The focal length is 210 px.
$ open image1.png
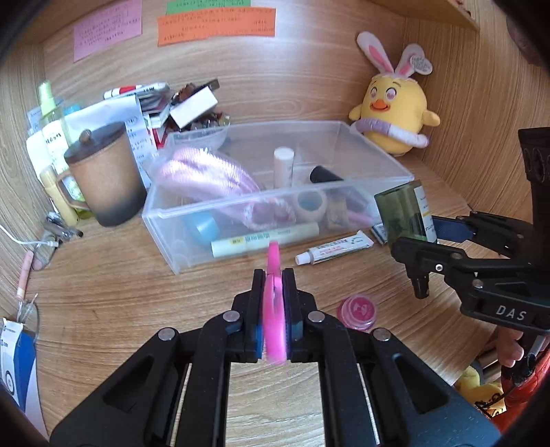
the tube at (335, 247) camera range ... 20.0cm
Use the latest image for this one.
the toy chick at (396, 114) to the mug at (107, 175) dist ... 45.3cm
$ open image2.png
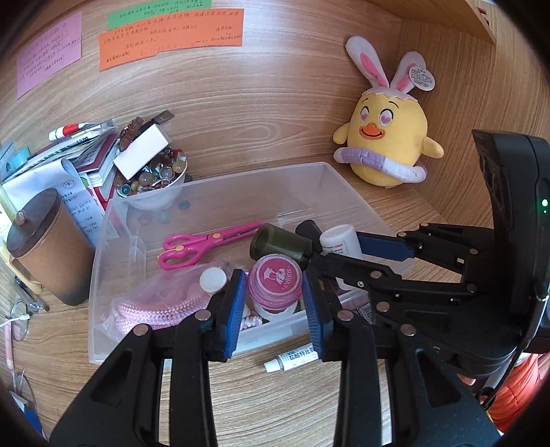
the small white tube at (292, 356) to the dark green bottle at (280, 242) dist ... 10.3cm
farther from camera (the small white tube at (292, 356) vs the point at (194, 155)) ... The point at (194, 155)
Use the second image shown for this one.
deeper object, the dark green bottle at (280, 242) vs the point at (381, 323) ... The dark green bottle at (280, 242)
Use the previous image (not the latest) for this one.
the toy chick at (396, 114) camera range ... 30.6cm
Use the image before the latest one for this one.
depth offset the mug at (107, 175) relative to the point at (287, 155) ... 2.5cm
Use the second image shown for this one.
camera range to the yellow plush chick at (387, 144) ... 27.6cm
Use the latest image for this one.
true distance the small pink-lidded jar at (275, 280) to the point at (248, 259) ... 11.7cm
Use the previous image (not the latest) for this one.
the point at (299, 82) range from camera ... 35.7cm
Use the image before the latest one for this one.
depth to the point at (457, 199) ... 29.7cm
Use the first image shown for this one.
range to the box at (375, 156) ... 24.1cm
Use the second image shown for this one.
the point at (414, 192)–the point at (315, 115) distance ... 24.7cm
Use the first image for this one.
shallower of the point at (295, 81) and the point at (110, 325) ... The point at (110, 325)
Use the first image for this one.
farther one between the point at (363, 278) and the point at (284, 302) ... The point at (363, 278)
